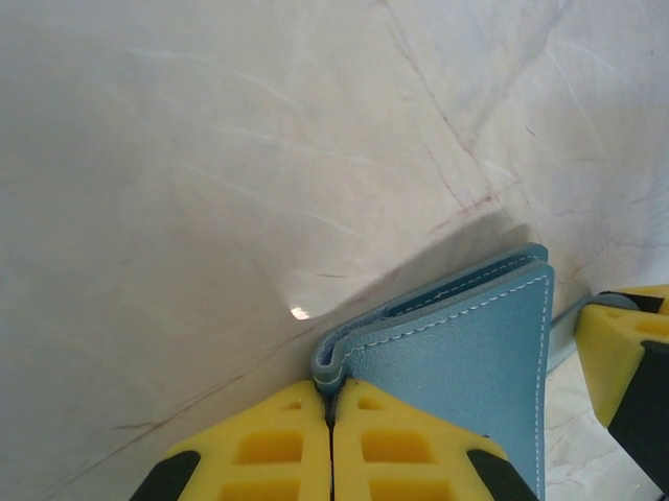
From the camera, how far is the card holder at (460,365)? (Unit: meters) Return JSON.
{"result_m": 0.111}
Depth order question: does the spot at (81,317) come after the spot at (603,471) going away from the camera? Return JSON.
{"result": false}
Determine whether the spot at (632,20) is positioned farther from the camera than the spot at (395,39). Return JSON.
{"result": true}
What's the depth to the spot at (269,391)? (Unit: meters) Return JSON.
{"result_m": 0.089}
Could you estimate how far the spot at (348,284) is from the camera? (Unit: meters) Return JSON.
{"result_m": 0.093}
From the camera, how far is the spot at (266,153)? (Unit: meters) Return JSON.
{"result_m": 0.075}
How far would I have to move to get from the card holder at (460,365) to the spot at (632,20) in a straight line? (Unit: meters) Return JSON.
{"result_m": 0.121}
